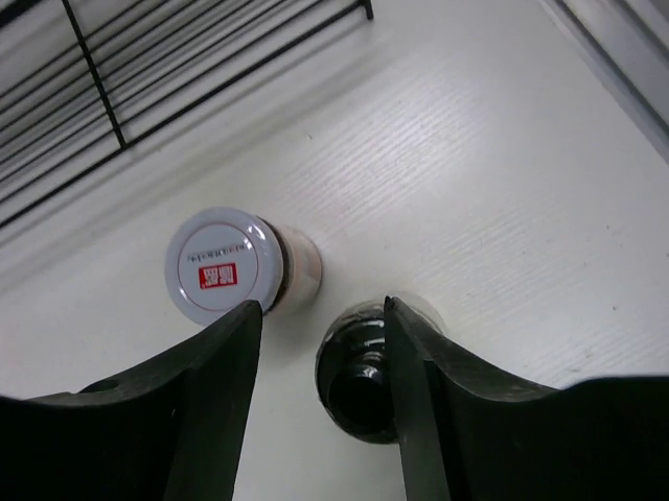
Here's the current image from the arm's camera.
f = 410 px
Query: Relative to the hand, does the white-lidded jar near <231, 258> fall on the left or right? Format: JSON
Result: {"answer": "left"}
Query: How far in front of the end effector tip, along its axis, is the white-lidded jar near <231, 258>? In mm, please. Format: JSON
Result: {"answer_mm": 47}
